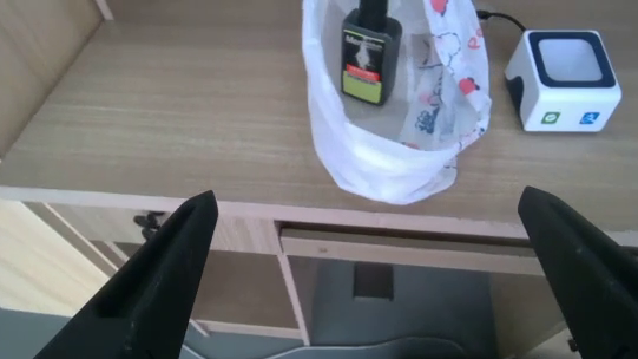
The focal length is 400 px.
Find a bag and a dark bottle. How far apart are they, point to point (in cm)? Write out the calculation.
Bag: pixel (389, 147), depth: about 32.9 cm
Dark bottle: pixel (370, 28), depth: about 41.1 cm
Gap across the image: about 14.0 cm
Depth gap = 41.1 - 32.9 = 8.2 cm
Distance = sqrt(gap across the image^2 + depth gap^2) = sqrt(14.0^2 + 8.2^2) = 16.2 cm
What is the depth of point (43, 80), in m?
0.512
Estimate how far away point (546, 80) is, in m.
0.427
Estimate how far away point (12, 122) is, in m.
0.477
